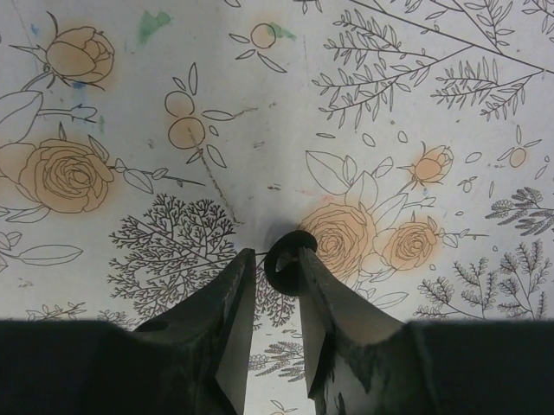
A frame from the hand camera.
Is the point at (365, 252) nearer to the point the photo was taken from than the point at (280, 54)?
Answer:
No
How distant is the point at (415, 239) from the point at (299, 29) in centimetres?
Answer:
11 centimeters
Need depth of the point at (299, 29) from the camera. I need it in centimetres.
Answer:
13 centimeters
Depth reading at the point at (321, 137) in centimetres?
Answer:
15 centimeters
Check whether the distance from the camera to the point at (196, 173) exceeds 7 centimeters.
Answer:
Yes
